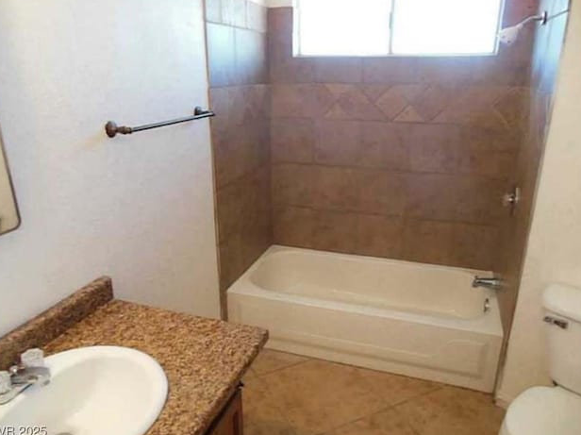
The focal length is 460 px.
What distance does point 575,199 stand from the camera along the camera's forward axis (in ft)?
5.72

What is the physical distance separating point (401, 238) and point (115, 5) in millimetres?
2060

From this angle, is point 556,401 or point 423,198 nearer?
point 556,401

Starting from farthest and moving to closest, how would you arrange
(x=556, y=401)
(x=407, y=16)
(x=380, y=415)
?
(x=407, y=16) > (x=380, y=415) > (x=556, y=401)

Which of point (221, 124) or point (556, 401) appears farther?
point (221, 124)

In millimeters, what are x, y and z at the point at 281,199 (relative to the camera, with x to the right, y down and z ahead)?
(-59, -118, 3041)

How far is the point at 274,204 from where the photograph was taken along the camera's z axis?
3062 millimetres

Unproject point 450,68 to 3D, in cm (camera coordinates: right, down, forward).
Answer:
(85, -80, 248)

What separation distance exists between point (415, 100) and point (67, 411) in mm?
2211

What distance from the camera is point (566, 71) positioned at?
64.3 inches

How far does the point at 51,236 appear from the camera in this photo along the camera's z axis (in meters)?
1.30

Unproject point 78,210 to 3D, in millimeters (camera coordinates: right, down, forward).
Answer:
(-637, -20, 1390)

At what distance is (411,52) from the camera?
8.54 feet

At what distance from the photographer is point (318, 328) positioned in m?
2.47

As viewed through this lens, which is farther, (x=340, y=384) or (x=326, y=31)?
(x=326, y=31)

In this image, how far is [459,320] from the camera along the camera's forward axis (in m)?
2.30

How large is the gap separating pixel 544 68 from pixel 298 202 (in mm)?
1573

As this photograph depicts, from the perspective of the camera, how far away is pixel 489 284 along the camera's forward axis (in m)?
2.50

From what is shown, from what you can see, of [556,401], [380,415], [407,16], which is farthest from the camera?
[407,16]

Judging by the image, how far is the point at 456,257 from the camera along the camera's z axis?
282 cm

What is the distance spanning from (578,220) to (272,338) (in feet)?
5.25

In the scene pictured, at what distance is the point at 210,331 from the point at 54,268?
48cm

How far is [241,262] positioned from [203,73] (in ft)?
3.69
